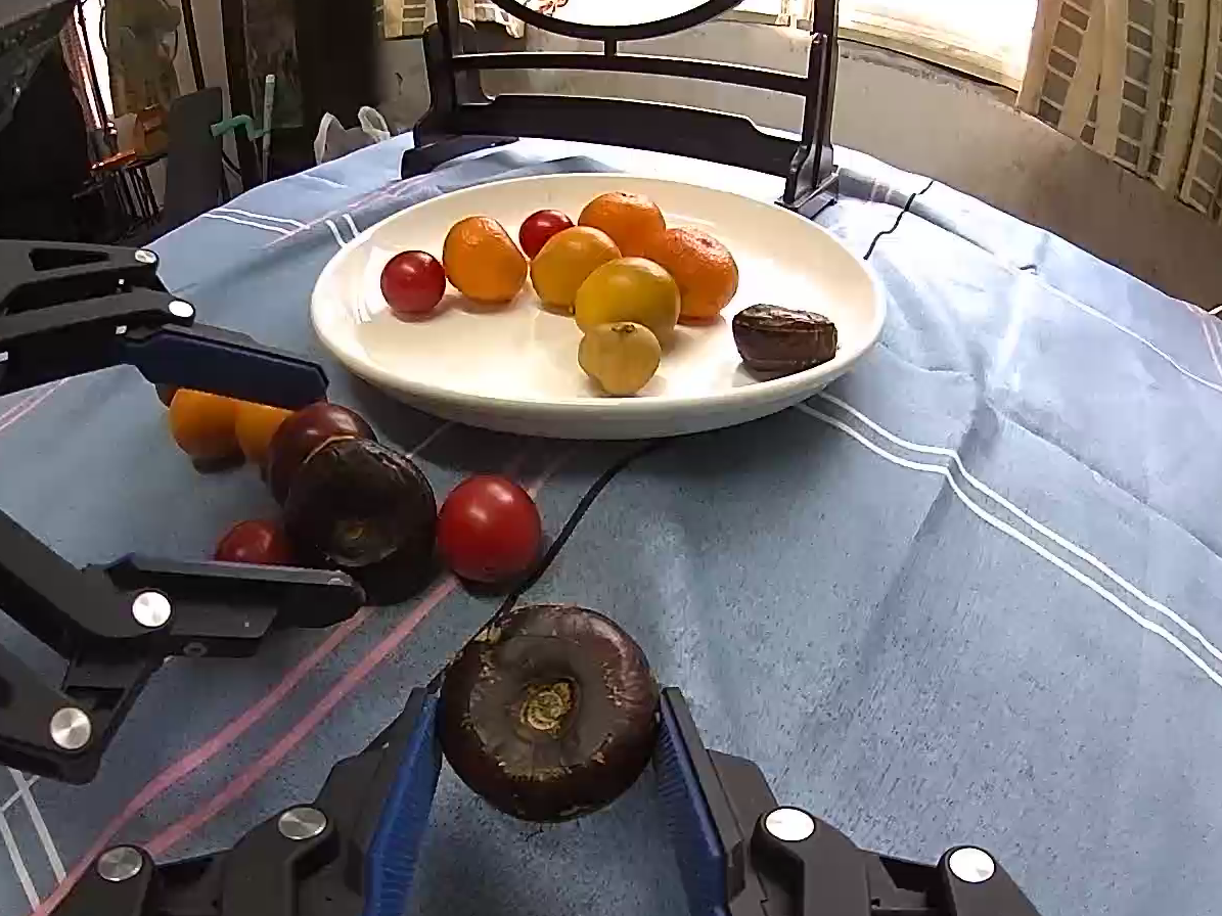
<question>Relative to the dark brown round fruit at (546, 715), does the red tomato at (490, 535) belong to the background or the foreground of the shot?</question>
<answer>the background</answer>
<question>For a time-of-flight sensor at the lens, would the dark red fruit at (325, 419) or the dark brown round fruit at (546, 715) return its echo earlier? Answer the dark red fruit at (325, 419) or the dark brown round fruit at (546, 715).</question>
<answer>the dark brown round fruit</answer>
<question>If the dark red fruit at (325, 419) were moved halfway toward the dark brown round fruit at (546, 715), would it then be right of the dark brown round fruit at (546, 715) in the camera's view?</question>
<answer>no</answer>
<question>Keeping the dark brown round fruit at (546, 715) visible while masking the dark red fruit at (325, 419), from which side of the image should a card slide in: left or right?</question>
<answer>left</answer>
